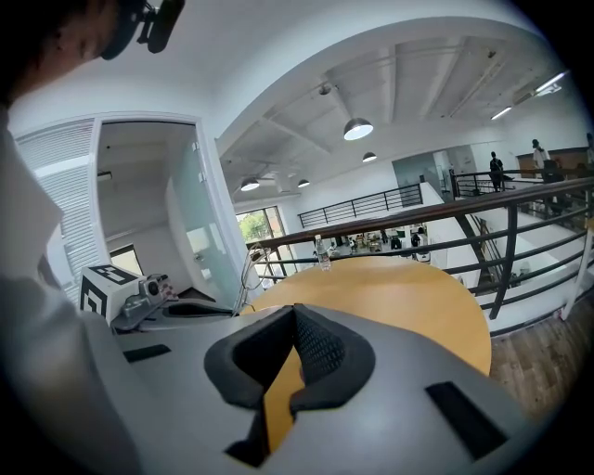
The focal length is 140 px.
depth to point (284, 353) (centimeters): 9
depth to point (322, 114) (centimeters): 321
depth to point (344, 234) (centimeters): 88
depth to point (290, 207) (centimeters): 666
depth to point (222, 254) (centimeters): 126
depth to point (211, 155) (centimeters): 115
